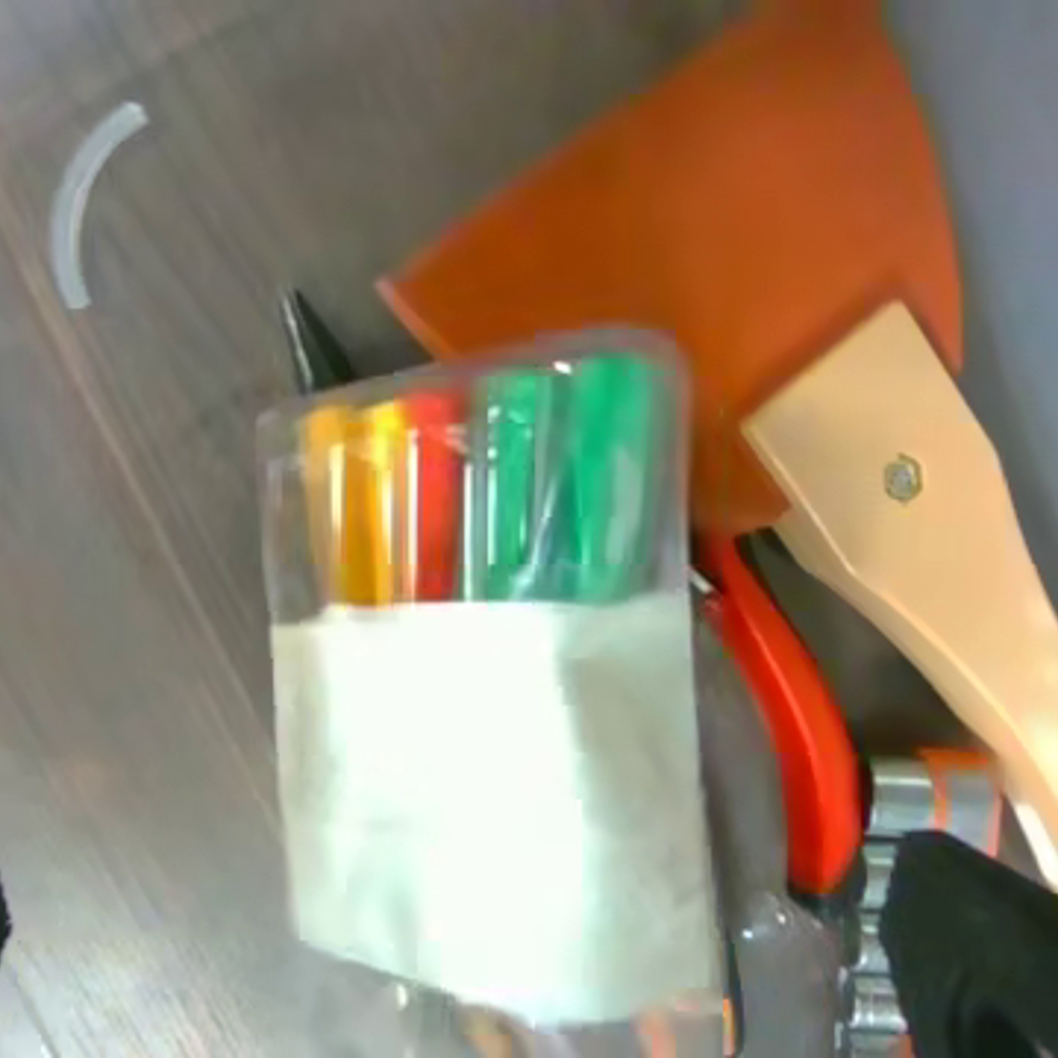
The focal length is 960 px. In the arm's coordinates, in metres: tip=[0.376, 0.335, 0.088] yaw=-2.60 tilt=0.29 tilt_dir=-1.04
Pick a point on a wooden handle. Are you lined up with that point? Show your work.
Wooden handle: at (965, 592)
Spot straight below the gripper: (431, 742)
Error right in the picture ≈ 0.093 m
Error up in the picture ≈ 0.014 m
Picture right, in the arm's axes = (cos(yaw), sin(yaw)) = (cos(-2.60), sin(-2.60)) = (-0.857, -0.516)
Picture up, in the arm's axes = (-sin(yaw), cos(yaw)) = (0.516, -0.857)
Move = error right × picture right + error up × picture up = 0.093 × (-0.857, -0.516) + 0.014 × (0.516, -0.857) = (-0.072, -0.060) m
Target = tip + move = (0.376, 0.335) + (-0.072, -0.060) = (0.304, 0.275) m
Distance to move = √((-0.072)² + (-0.060)²) = 0.094 m
Lined up (within 0.02 m)? 0.094 ≥ 0.02, so no
